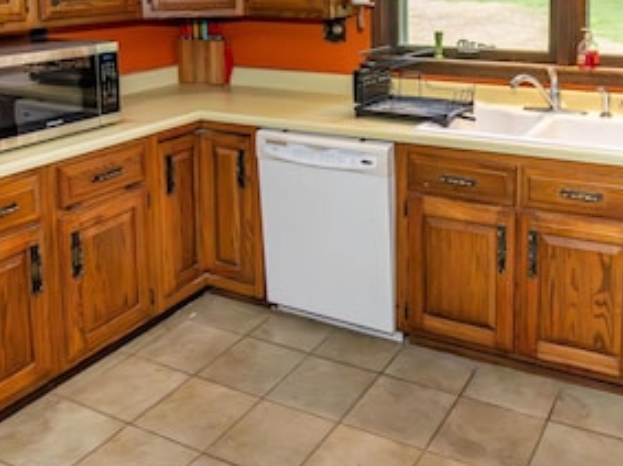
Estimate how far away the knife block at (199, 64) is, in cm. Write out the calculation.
Edges: (177, 61), (226, 61)
Real size ≈ 24.9 cm
Size in the image = 226 - 177 = 49 px
Focal length ≈ 840 px
Distance = focal length * real size / size in the image = 840 * 24.9 / 49 = 426.9 cm
